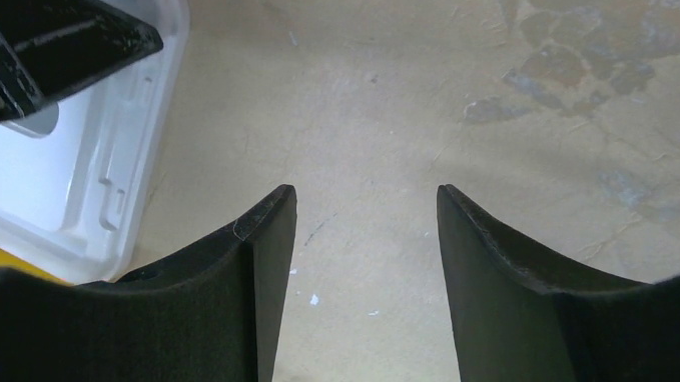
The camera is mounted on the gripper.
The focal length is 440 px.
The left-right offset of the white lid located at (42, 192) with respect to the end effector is 22.4 centimetres left.
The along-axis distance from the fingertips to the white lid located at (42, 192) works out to 8.0 centimetres.
